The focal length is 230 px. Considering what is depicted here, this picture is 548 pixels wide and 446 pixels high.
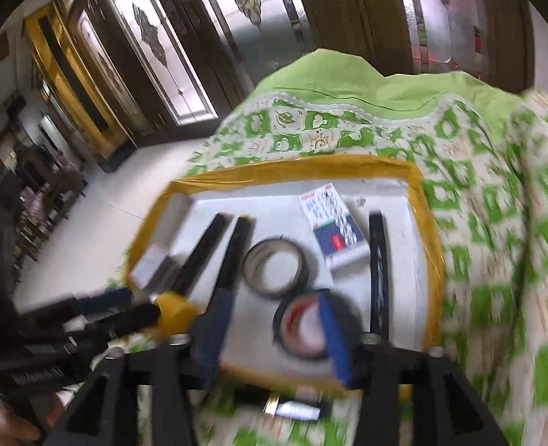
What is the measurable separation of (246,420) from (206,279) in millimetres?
146

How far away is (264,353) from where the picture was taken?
16.6 cm

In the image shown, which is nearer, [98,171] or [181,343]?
[181,343]

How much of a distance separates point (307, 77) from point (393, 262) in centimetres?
29.8

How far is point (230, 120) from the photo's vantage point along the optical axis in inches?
13.81

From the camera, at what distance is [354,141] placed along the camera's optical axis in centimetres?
24.4

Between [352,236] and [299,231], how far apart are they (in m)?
0.07

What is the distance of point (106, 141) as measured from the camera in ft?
6.68

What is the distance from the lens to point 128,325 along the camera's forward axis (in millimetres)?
108

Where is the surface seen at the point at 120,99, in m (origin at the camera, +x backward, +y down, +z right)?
(-1.720, -1.293, -1.575)

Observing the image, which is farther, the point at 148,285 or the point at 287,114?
the point at 287,114

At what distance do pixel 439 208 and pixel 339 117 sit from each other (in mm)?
174

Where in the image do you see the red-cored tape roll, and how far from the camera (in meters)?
(306, 323), 0.171 meters

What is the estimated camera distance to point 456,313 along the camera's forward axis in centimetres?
13.1

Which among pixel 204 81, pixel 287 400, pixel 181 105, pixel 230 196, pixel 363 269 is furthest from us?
pixel 181 105

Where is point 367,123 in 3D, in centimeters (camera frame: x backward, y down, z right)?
(-27.3, -13.7, 12.6)

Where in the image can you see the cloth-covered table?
(500,245)

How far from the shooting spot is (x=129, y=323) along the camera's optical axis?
0.359 feet

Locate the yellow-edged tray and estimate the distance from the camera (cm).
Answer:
(287, 166), 23.0 cm

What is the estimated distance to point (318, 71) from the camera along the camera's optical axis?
0.31 m
